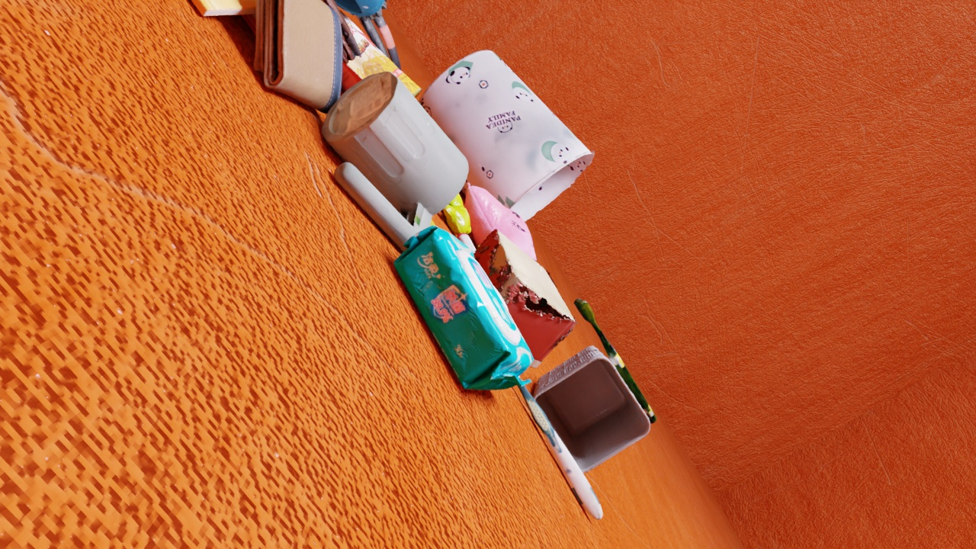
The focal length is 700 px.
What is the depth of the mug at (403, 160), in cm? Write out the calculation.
Opposite edges: (341, 95), (441, 210)
True size across the line of sight: about 12.7 cm
Size in the image = sqrt((441 - 341)^2 + (210 - 95)^2) = 152 px
Distance from the camera = focal length * true size / size in the image = 700 * 12.7 / 152 = 58.5 cm
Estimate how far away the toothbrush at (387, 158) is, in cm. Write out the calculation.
Opposite edges: (343, 93), (450, 200)
True size across the line of sight: about 14.6 cm
Size in the image = sqrt((450 - 343)^2 + (200 - 93)^2) = 151 px
Distance from the camera = focal length * true size / size in the image = 700 * 14.6 / 151 = 67.7 cm
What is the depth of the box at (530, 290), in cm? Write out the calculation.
Opposite edges: (492, 231), (554, 348)
True size across the line of sight: about 13.5 cm
Size in the image = sqrt((554 - 492)^2 + (348 - 231)^2) = 132 px
Distance from the camera = focal length * true size / size in the image = 700 * 13.5 / 132 = 71.6 cm
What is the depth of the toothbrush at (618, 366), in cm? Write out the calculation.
Opposite edges: (578, 298), (656, 420)
True size across the line of sight: about 15.4 cm
Size in the image = sqrt((656 - 578)^2 + (420 - 298)^2) = 145 px
Distance from the camera = focal length * true size / size in the image = 700 * 15.4 / 145 = 74.3 cm
